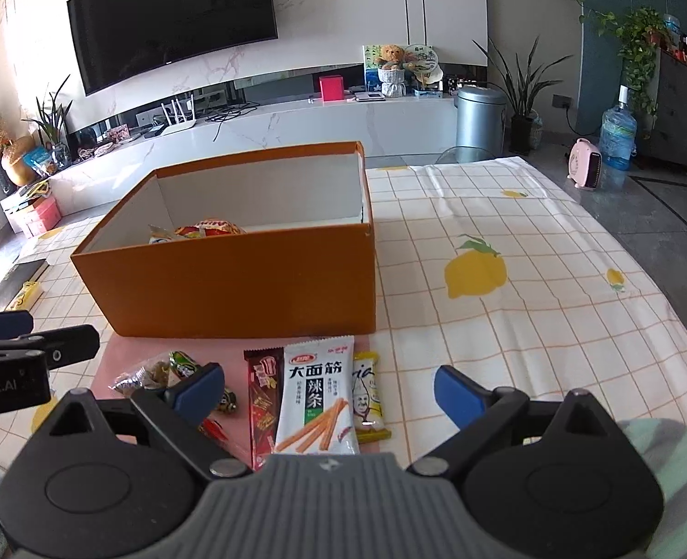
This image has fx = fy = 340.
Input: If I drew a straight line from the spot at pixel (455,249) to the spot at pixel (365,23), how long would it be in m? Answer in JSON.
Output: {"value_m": 1.64}
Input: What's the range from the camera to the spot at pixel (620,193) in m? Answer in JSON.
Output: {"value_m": 1.37}
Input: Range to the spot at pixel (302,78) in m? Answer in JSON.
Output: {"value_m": 1.63}
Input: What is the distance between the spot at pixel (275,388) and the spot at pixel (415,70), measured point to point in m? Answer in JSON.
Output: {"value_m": 1.80}
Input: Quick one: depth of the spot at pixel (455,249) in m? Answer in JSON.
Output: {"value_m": 0.39}
